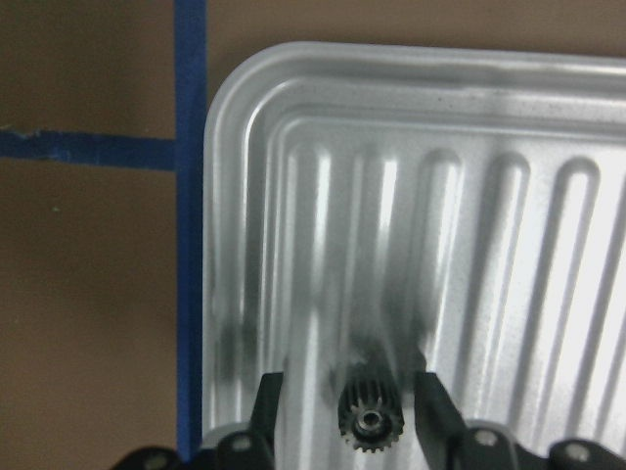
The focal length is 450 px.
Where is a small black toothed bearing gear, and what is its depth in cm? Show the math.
Position in the image: (370, 406)
Opposite edges: (366, 367), (373, 451)
Apparent span = √((373 - 366)² + (451 - 367)²) = 84 px
Actual span ≈ 2.7 cm
Depth = focal length · actual span / apparent span = 450 · 2.7 / 84 = 14.5 cm
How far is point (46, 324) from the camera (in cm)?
16.5
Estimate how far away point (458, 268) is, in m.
0.145
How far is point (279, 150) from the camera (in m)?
0.141
